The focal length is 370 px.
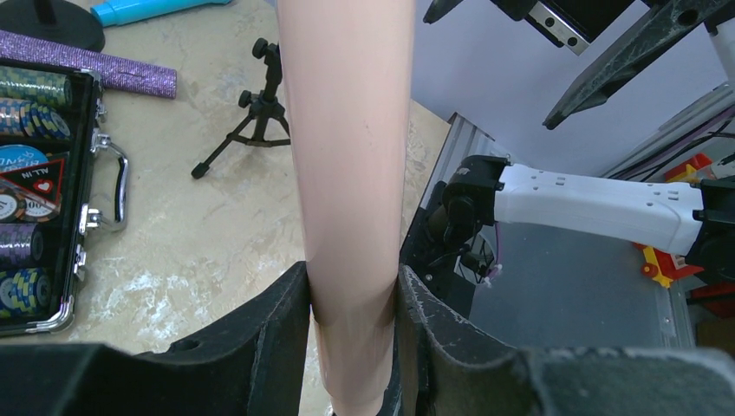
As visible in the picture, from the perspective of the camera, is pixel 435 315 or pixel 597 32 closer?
pixel 435 315

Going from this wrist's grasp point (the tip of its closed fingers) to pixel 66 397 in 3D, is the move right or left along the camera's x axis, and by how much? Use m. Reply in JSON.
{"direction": "left", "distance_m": 0.019}

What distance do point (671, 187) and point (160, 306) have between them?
0.54 m

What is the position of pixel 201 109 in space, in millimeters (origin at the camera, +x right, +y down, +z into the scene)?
(-238, -141, 513)

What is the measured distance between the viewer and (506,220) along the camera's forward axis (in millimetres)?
449

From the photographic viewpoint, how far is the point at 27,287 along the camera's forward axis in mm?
301

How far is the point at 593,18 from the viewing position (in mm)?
240

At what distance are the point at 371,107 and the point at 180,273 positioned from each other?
1.253ft

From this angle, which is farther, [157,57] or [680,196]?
[157,57]

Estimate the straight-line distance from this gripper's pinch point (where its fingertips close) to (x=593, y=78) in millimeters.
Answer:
160

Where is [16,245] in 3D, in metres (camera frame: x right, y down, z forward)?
(-0.305, 0.029, 0.314)

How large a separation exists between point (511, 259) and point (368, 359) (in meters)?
0.52

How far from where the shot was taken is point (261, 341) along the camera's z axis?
0.257ft

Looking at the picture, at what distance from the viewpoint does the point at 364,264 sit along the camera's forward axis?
115 millimetres

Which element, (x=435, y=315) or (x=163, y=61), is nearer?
(x=435, y=315)

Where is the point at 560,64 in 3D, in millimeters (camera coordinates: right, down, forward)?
(310, -243, 612)

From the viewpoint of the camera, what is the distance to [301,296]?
119mm

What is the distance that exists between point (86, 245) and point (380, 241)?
15.52 inches

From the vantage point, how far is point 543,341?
1.788 feet

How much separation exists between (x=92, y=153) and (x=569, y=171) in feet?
2.55

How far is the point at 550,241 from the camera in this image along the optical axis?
2.187 ft

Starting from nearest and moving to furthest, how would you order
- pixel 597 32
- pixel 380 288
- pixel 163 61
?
pixel 380 288
pixel 597 32
pixel 163 61

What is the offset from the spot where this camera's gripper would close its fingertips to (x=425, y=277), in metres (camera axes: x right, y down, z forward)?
(0.079, 0.067, 0.365)

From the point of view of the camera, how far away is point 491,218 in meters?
0.46

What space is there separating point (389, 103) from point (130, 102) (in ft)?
1.67

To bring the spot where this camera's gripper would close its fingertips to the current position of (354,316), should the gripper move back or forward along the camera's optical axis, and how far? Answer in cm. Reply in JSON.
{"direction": "back", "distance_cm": 2.3}

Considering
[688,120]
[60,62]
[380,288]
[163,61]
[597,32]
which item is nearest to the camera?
[380,288]
